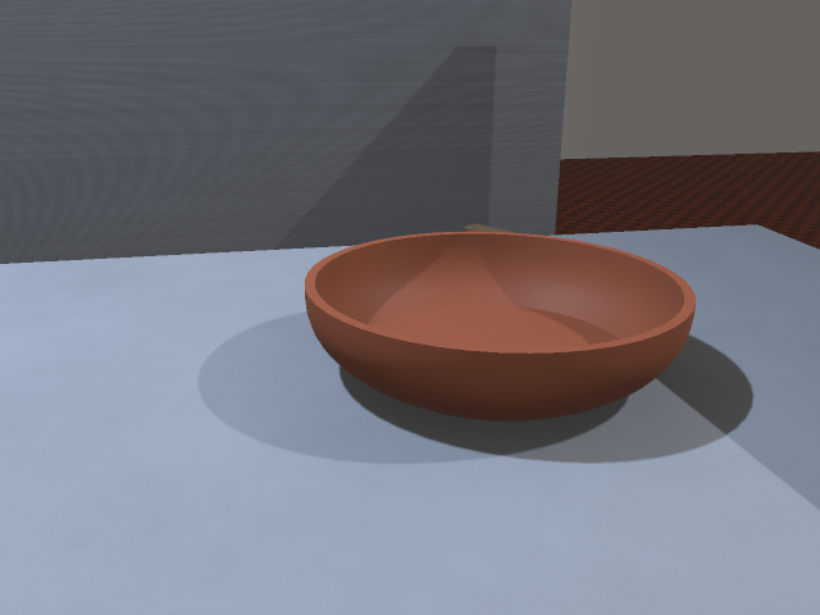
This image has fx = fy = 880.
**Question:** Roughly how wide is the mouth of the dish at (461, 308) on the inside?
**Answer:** 132 mm

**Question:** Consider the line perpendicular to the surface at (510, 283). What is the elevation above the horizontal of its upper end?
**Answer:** 38°

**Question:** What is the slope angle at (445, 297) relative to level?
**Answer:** 40°

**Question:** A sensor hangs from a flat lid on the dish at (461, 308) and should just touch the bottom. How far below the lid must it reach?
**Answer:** 28 mm

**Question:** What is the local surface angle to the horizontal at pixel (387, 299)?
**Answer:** 47°

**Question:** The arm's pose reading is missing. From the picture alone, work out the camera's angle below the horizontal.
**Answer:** 20°

